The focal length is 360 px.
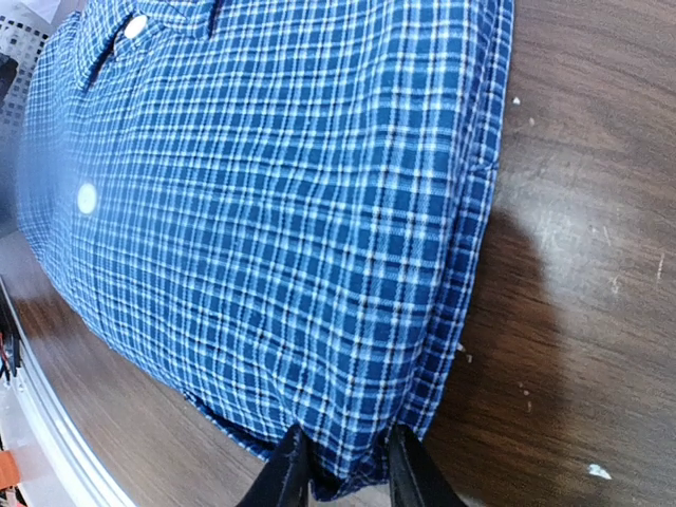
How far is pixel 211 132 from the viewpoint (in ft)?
0.33

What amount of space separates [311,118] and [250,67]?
2.8cm

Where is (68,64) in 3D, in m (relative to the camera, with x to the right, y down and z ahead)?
(-0.147, -0.100, 0.134)

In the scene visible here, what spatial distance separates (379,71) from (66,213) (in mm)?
155

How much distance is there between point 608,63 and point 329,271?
0.331ft

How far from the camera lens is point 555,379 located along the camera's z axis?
8.1 centimetres

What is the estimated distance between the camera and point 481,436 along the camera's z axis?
0.293 ft

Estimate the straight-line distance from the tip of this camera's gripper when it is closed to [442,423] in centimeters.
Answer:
2.8

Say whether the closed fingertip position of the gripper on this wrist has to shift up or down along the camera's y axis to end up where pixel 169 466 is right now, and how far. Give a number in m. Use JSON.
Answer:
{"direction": "down", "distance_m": 0.062}

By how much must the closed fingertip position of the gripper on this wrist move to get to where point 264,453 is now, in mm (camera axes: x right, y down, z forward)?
(-28, 14, 14)

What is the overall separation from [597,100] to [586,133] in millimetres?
11

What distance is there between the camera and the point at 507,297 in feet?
0.29

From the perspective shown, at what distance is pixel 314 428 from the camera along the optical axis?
82 millimetres

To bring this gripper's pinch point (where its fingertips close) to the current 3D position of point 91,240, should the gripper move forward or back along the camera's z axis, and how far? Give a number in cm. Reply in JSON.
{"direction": "forward", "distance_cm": 2.3}

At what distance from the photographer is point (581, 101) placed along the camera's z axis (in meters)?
0.08

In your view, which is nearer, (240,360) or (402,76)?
(402,76)

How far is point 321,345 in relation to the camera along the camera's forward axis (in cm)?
8.2

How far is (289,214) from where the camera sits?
0.302 feet

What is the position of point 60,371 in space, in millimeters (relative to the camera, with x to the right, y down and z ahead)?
(-243, 103, 229)

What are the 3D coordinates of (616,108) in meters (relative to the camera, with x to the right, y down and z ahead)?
(0.077, -0.040, 0.074)

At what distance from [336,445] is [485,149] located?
8.3cm

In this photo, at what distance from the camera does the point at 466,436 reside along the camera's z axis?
0.09 m

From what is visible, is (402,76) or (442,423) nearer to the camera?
(402,76)

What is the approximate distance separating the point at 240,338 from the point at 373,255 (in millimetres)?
47

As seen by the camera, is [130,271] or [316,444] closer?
[316,444]
